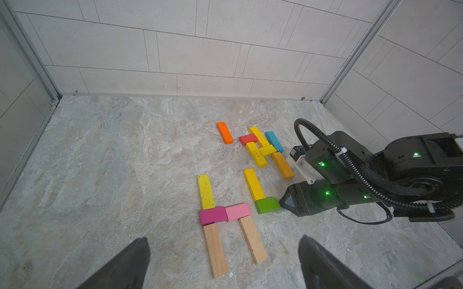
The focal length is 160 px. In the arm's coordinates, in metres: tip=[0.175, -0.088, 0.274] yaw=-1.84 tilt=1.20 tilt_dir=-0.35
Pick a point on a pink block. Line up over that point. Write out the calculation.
Pink block: pixel (238, 211)
Going straight down, the gripper lands at: (194, 284)
Error right in the picture: about 0.086 m
Error up in the picture: about 0.128 m
Picture right, in the arm's axes = (cos(yaw), sin(yaw)) = (cos(-1.84), sin(-1.84)) = (-0.266, -0.964)
Picture up, in the arm's axes = (-sin(yaw), cos(yaw)) = (0.964, -0.266)
Move = error right * picture right + error up * picture up = 0.086 * (-0.266, -0.964) + 0.128 * (0.964, -0.266) = (0.101, -0.117) m
Goal = tip + move = (0.175, -0.088) + (0.101, -0.117) = (0.276, -0.205) m
Distance to move = sqrt(0.101^2 + (-0.117)^2) = 0.155 m
Lined up to begin with (within 0.02 m)? 0.155 >= 0.02, so no
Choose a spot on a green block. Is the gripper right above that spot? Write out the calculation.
Green block: pixel (267, 205)
Going straight down, the gripper lands at: (194, 284)
Error right in the picture: about 0.161 m
Error up in the picture: about 0.148 m
Picture right, in the arm's axes = (cos(yaw), sin(yaw)) = (cos(-1.84), sin(-1.84)) = (-0.266, -0.964)
Picture up, in the arm's axes = (-sin(yaw), cos(yaw)) = (0.964, -0.266)
Move = error right * picture right + error up * picture up = 0.161 * (-0.266, -0.964) + 0.148 * (0.964, -0.266) = (0.100, -0.195) m
Goal = tip + move = (0.175, -0.088) + (0.100, -0.195) = (0.275, -0.283) m
Distance to move = sqrt(0.100^2 + (-0.195)^2) = 0.219 m
Lined up (within 0.02 m)? 0.219 >= 0.02, so no
